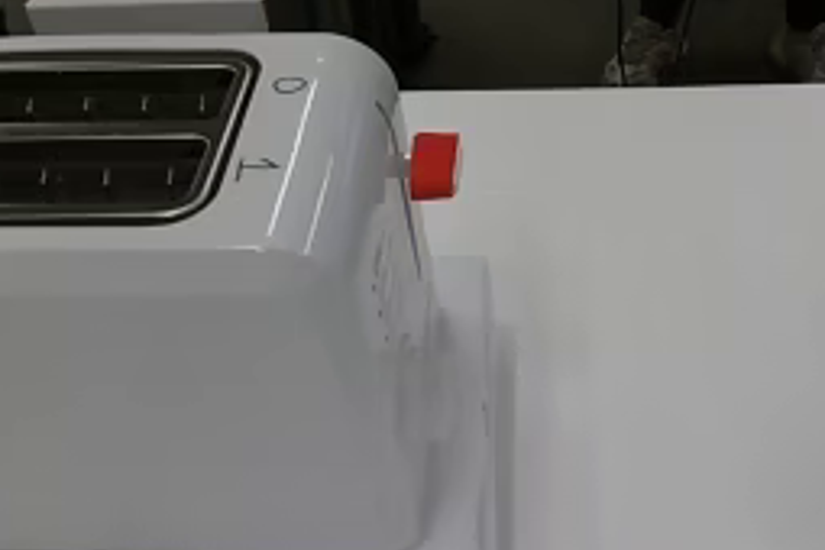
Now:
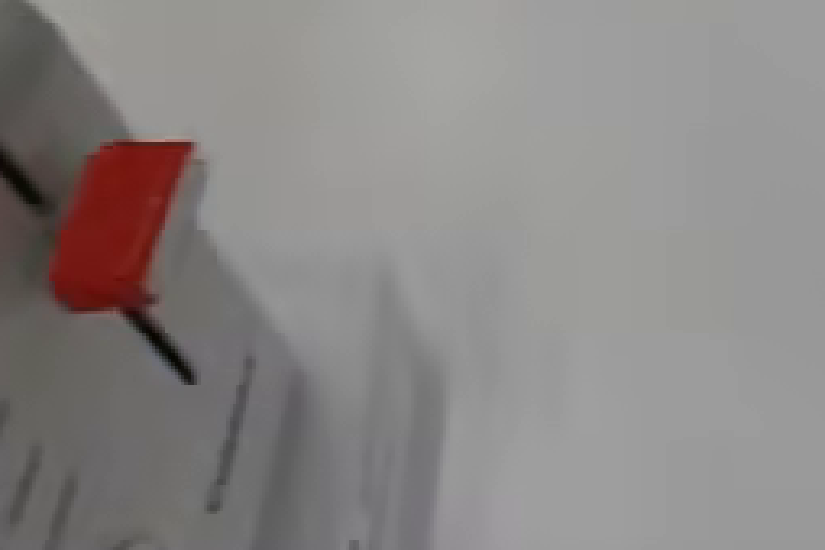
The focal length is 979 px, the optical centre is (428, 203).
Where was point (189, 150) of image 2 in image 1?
[458, 138]
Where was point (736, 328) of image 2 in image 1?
[679, 323]
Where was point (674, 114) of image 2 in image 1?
[639, 206]
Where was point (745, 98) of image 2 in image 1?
[683, 200]
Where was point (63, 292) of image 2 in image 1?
[412, 187]
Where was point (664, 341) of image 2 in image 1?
[636, 328]
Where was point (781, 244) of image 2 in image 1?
[705, 280]
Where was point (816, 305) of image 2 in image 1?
[726, 313]
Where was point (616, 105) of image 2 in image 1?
[602, 198]
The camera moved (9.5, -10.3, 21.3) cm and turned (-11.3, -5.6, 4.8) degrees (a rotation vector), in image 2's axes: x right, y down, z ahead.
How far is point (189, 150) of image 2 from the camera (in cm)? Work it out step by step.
Match in image 1: (458, 138)
Lens distortion: small
Corrected for the turn = (458, 138) rotated by (11.3, 5.6, -4.8) degrees = (543, -69)
Shift in x = 543 − 189 = 354 px
Pixels from centre = 543 − 428 = 115 px
Depth = (focal length × move right − pixels from centre × move ahead) ÷ shift = (979 × 9.5 − 115 × 21.3) ÷ 354 = (9300.5 − 2449.5) ÷ 354 = 6851 ÷ 354 = 19.4 cm
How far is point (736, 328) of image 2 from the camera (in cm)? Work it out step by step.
Match in image 1: (679, 323)
Lens distortion: small
Corrected for the turn = (679, 323) rotated by (11.3, 5.6, -4.8) degrees = (785, 104)
Shift in y = 104 − 328 = -224 px
Pixels from centre = 104 − 203 = -99 px
Depth = (focal length × move down − pixels from centre × move ahead) ÷ shift = (979 × (-10.3) − (-99) × 21.3) ÷ (-224) = (-10083.7 − (-2108.7)) ÷ (-224) = -7975 ÷ (-224) = 35.6 cm
